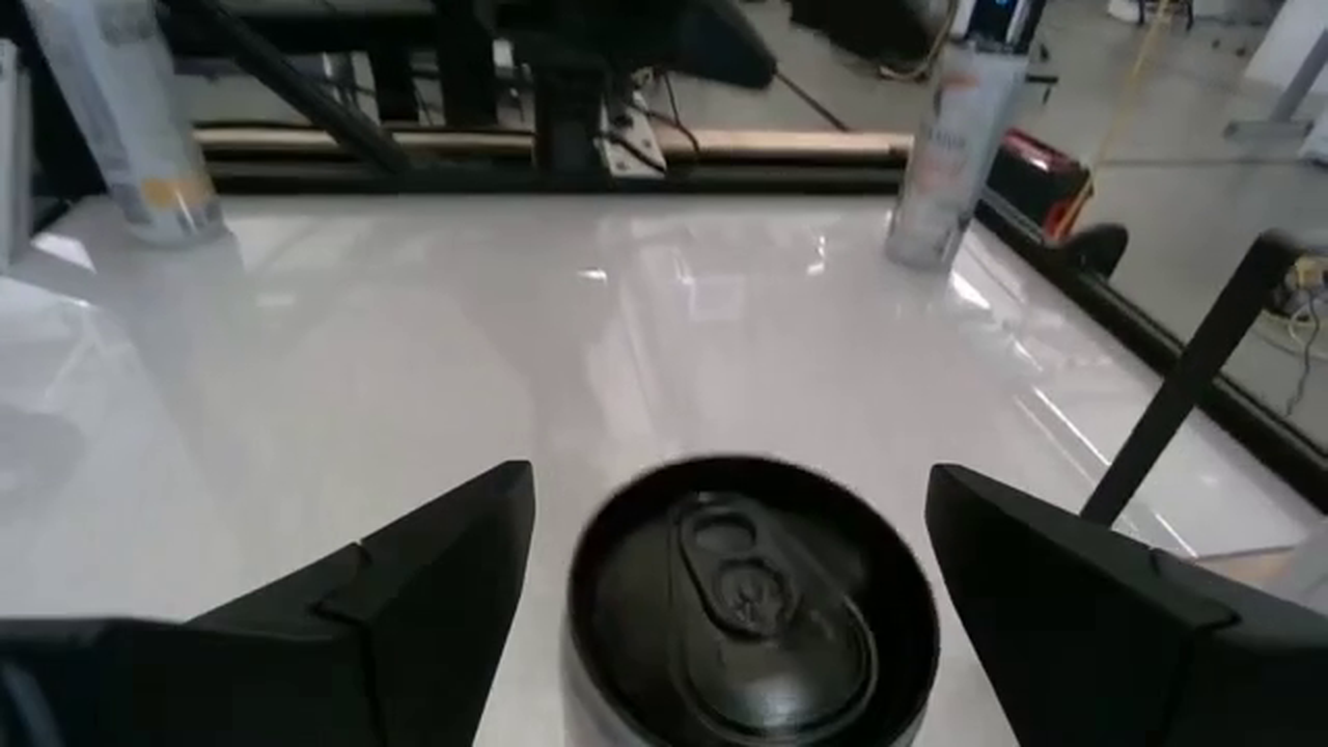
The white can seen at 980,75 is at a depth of 43.8 cm.
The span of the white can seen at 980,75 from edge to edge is 5.5 cm.
